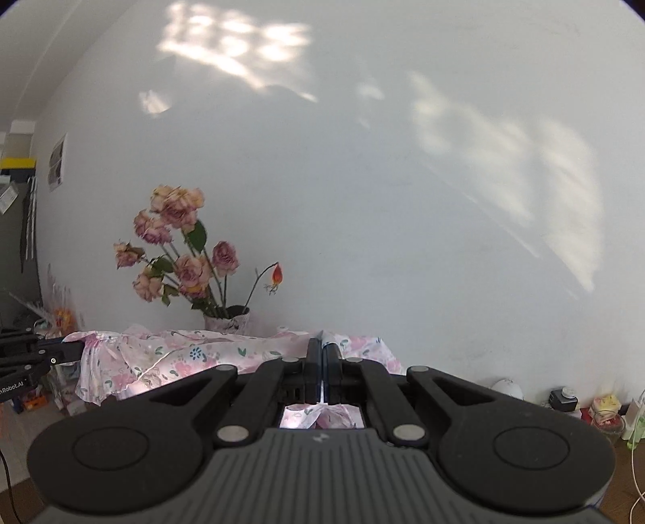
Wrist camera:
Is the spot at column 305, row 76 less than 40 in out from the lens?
Yes.
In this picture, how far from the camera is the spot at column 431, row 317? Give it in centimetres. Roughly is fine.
Approximately 61 cm.
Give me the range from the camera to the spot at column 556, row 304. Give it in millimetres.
The spot at column 556, row 304 sits about 488 mm away.
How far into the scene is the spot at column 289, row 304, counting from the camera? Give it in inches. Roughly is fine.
29 in from the camera.
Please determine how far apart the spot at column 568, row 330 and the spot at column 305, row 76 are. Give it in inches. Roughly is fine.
It's about 33 in.
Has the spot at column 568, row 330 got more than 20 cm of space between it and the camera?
Yes.
